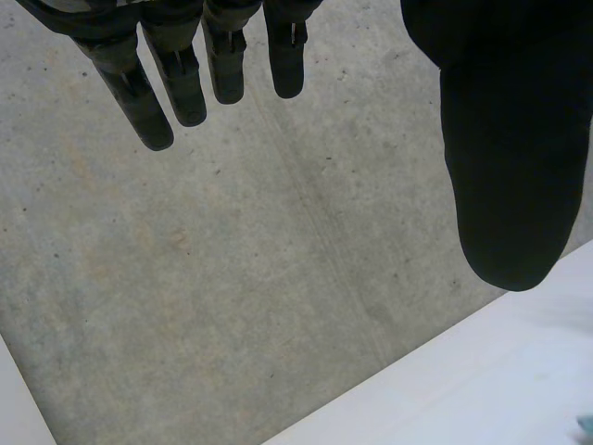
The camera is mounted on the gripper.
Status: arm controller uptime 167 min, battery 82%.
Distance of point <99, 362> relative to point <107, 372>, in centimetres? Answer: 2.3
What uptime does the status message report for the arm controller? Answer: 167 min
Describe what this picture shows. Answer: Black robotic fingers reach in from the top of the view over a bare, speckled grey floor, with white surfaces along the lower edges.
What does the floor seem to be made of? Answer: It looks like concrete.
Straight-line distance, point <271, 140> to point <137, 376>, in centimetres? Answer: 49.5
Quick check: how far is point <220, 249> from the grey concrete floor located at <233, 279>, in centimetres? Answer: 6.0
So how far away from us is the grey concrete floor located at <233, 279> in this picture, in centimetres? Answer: 67.7
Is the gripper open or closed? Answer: The gripper is open.
